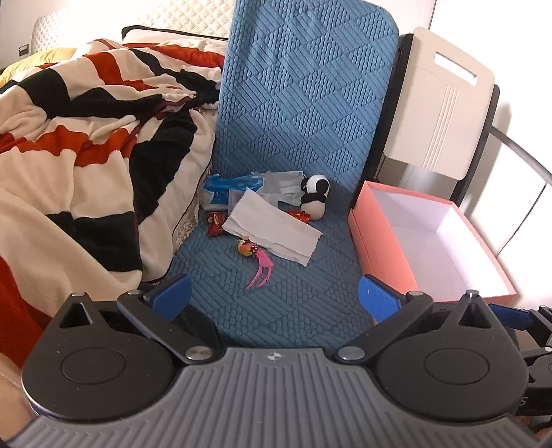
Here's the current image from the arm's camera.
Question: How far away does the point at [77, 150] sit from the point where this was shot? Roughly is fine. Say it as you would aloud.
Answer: Twelve inches.

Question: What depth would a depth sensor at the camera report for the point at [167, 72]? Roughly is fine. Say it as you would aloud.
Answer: Twenty-seven inches.

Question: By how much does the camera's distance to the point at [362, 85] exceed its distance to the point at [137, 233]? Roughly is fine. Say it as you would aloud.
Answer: Nine inches.

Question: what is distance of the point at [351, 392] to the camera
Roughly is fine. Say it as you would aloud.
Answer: Two inches.

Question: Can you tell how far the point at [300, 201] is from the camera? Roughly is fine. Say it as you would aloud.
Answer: Twenty-five inches.

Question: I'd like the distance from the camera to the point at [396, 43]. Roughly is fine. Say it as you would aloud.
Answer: Seventeen inches.

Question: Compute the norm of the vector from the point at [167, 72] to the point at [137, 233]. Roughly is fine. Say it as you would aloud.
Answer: Twenty-seven inches.

